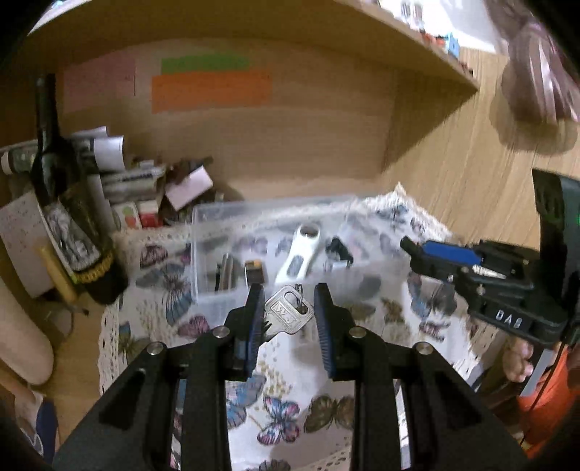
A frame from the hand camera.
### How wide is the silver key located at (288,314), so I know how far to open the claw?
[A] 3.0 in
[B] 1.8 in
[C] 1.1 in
C

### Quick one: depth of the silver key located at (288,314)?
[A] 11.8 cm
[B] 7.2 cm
A

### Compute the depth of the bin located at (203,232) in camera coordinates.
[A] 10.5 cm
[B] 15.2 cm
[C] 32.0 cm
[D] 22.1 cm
C

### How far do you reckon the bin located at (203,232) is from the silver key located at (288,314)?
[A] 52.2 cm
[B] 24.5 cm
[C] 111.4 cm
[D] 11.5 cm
B

